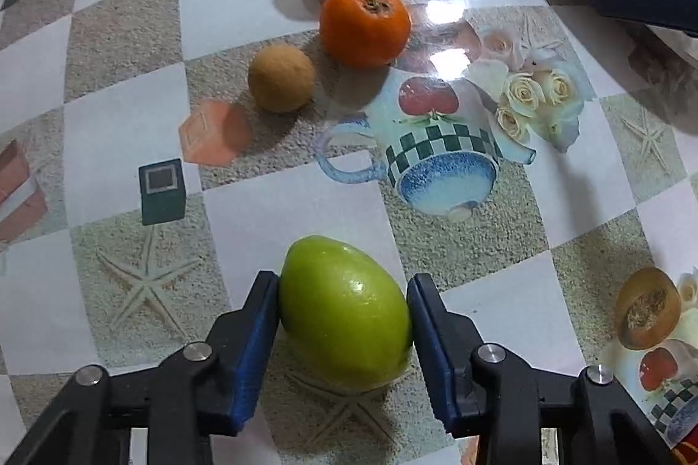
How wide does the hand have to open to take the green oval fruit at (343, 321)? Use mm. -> 38 mm
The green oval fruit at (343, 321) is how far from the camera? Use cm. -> 9.6 cm
